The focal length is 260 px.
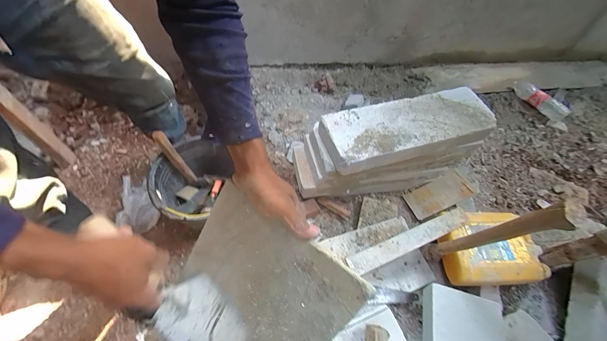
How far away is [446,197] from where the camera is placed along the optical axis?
3.457 feet

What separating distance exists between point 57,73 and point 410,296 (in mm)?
1053

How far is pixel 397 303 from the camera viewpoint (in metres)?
0.858

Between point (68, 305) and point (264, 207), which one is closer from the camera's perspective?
point (264, 207)

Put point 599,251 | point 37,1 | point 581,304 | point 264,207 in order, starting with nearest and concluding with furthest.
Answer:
point 264,207 → point 37,1 → point 599,251 → point 581,304

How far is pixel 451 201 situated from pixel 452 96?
401 millimetres

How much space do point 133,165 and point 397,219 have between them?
105.1 centimetres

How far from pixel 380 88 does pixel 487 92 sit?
2.104ft

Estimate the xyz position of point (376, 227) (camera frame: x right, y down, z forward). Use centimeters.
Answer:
(27.1, 20.9, 97.7)

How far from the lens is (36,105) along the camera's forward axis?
3.721ft

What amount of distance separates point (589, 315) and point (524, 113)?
41.60 inches

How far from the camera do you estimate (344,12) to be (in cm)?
127.5

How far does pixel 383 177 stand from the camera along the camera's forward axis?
1.010 m

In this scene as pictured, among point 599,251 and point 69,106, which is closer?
point 599,251

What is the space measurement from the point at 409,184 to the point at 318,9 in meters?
0.892

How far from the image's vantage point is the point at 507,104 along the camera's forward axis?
146.0 centimetres

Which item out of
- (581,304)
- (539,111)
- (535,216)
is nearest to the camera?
(535,216)

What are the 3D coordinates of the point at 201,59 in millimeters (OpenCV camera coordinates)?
(-128, -139, 333)

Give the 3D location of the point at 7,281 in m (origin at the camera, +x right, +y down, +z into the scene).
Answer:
(-0.888, 0.333, 0.795)

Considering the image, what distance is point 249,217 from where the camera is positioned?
1.250 ft

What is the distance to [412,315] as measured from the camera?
0.854m

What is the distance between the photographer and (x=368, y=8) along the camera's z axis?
1.291m
